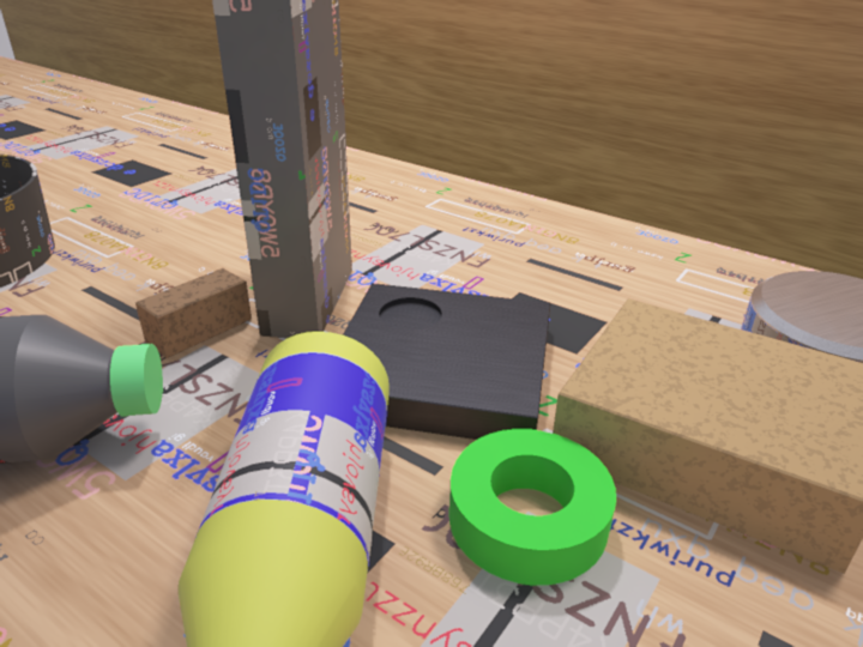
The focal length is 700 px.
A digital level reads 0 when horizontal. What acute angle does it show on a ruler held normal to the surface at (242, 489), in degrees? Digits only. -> 67
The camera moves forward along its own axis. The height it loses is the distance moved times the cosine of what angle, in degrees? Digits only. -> 58
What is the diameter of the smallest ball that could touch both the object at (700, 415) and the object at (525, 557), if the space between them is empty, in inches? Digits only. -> 0.2
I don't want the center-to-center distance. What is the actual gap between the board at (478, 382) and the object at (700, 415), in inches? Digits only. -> 0.3
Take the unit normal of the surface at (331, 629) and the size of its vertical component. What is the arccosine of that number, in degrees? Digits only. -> 75
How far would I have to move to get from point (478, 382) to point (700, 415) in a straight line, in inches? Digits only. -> 3.8
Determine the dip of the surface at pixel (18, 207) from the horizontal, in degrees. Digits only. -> 88
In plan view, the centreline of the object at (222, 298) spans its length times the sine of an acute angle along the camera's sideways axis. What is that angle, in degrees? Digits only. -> 42
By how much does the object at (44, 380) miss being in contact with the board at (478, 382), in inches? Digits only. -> 2.6
